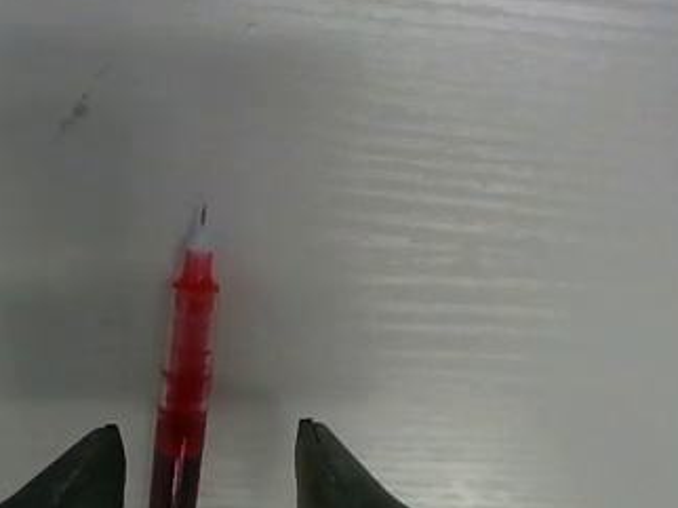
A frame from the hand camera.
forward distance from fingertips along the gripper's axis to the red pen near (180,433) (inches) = 0.4
